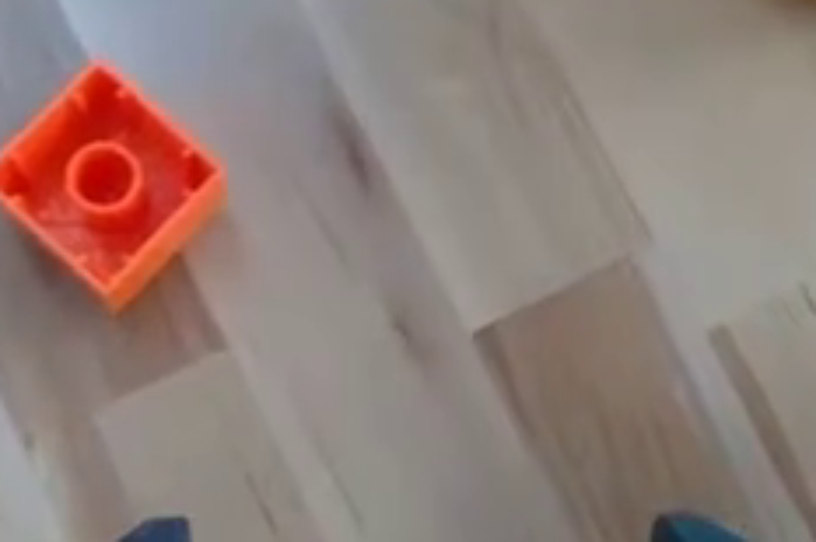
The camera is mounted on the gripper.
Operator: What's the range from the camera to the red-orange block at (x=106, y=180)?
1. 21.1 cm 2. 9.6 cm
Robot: 1
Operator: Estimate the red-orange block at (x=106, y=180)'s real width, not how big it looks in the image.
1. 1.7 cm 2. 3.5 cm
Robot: 2
